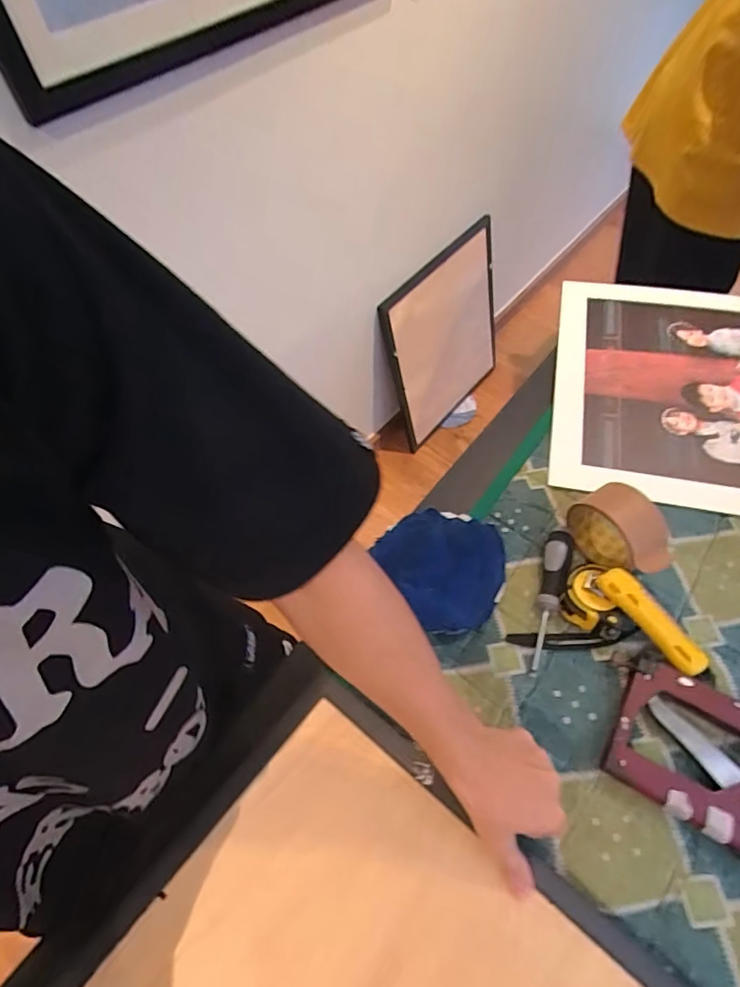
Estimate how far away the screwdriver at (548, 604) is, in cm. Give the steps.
Edges: (553, 531), (538, 669)
Actual span across the line of sight ≈ 14.8 cm
Span in the image = √((553 − 538)² + (669 − 531)²) = 139 px
Focal length ≈ 520 px
Depth = focal length × actual span / span in the image = 520 × 14.8 / 139 = 55.4 cm
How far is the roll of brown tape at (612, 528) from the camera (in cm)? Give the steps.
Edges: (566, 528), (668, 528)
Actual span across the line of sight ≈ 11.1 cm
Span in the image = 668 − 566 = 102 px
Depth = focal length × actual span / span in the image = 520 × 11.1 / 102 = 56.6 cm
